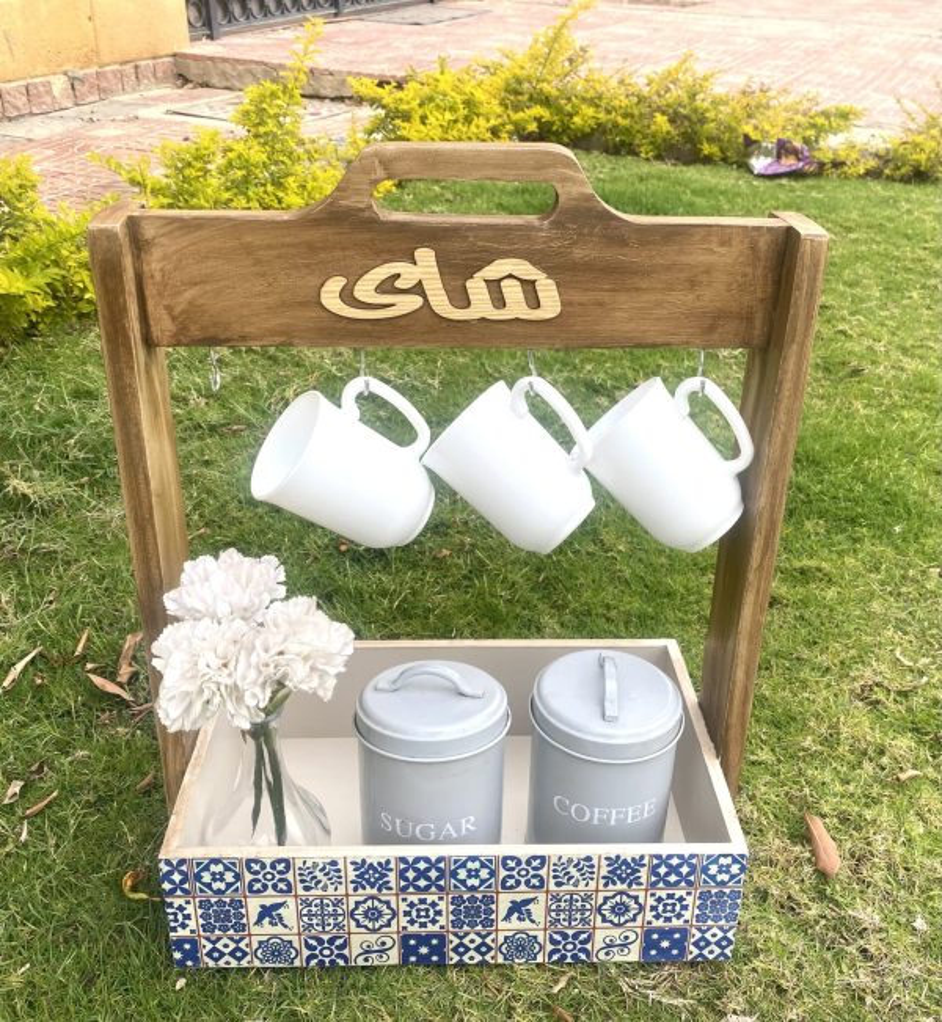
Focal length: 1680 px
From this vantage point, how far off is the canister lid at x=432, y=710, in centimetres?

107.0cm.

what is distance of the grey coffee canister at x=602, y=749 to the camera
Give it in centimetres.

The depth is 106.5cm.

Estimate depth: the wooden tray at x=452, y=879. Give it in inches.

Somewhere near 41.9in.

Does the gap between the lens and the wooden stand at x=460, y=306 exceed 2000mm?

No.

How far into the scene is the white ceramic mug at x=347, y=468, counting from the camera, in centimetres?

Looks like 105.4cm.

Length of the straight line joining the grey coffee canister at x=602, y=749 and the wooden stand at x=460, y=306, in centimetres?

~29.2cm

